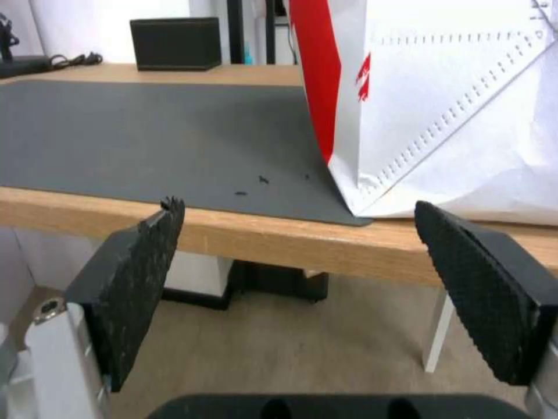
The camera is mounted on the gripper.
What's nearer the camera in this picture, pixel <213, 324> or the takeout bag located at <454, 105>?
the takeout bag located at <454, 105>
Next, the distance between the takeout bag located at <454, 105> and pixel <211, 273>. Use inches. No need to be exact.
44 in
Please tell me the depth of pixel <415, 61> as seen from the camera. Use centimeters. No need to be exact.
18 cm
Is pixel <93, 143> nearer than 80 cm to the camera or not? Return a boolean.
true
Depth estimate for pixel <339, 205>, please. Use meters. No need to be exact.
0.23 m
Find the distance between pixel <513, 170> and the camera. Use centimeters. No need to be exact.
19 cm
